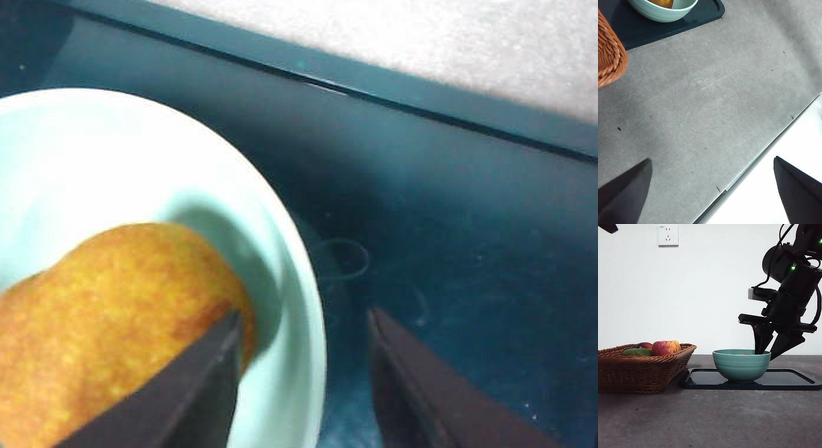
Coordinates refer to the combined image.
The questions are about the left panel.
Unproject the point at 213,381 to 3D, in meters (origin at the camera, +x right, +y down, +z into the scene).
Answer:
(-0.015, 0.028, 0.097)

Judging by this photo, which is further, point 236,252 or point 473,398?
point 236,252

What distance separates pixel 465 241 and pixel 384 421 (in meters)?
0.072

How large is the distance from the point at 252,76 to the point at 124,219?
0.063m

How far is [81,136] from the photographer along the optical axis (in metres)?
0.139

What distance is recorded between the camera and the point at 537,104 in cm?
16.7

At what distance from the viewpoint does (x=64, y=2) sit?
0.185 meters

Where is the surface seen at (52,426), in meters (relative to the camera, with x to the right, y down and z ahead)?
(-0.052, 0.043, 0.114)

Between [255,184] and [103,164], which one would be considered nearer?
[255,184]

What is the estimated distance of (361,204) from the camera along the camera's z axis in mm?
166

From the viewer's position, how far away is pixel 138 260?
122mm

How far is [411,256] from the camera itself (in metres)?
0.162

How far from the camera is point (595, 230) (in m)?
0.157

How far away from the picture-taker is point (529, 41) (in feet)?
0.559

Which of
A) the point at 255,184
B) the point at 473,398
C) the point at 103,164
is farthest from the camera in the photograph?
the point at 103,164

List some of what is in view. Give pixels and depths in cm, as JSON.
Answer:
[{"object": "yellowish fruit", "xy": [93, 331], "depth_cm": 11.6}]

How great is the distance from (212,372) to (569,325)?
11.0 centimetres

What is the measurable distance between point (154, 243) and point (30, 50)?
10.8 centimetres
